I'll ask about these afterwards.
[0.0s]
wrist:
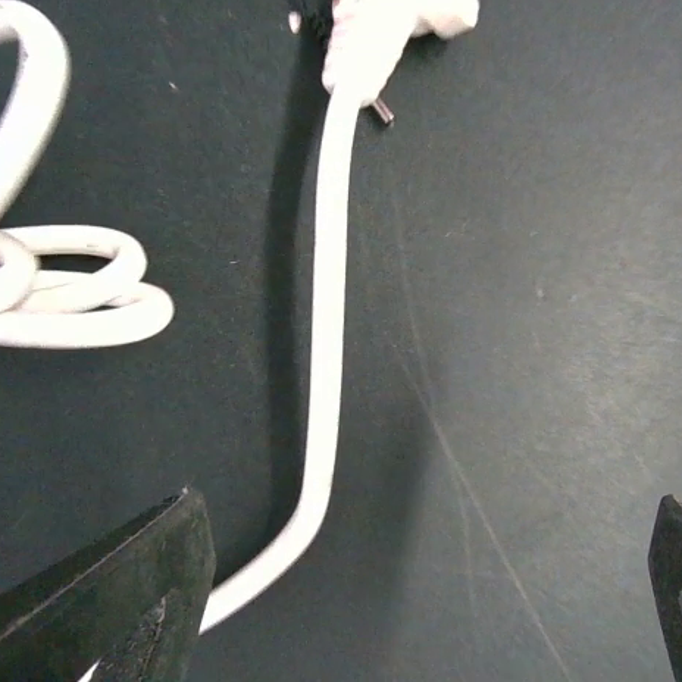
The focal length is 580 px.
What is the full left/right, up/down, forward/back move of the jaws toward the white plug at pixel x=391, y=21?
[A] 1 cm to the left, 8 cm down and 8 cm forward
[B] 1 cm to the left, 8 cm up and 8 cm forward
[B]

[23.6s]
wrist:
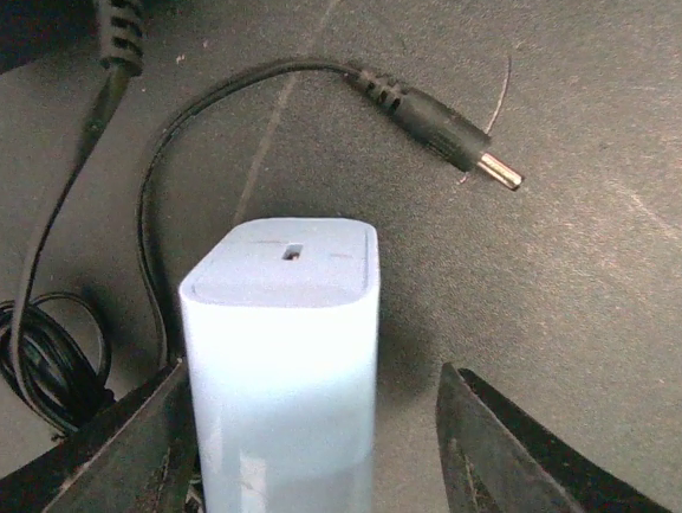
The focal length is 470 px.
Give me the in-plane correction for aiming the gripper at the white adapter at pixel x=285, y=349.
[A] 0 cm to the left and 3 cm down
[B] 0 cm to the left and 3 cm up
[B]

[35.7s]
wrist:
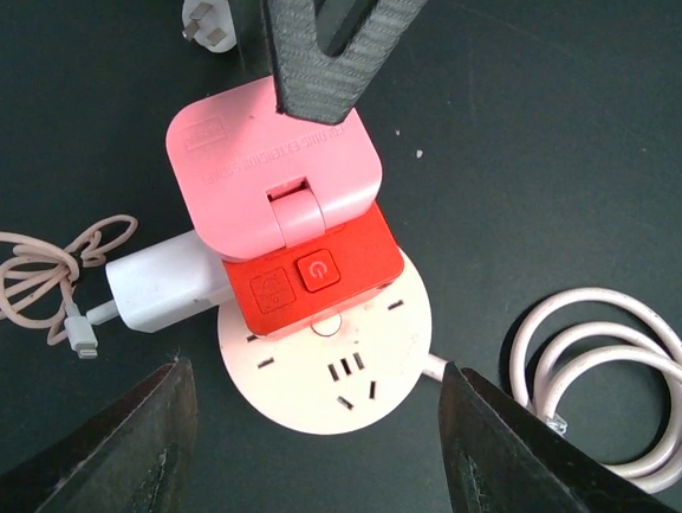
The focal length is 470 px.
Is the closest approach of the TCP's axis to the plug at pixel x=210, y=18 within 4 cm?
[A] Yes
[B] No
[B]

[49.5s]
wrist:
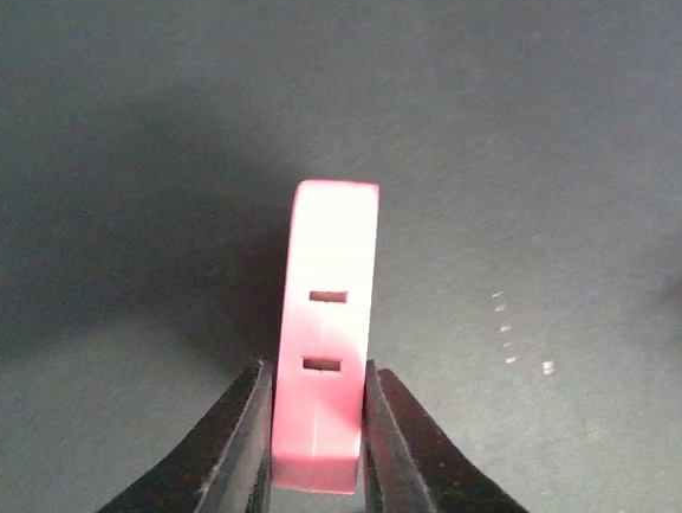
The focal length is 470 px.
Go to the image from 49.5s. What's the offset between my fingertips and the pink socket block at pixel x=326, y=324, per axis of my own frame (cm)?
0 cm to the right, 2 cm up and 0 cm back

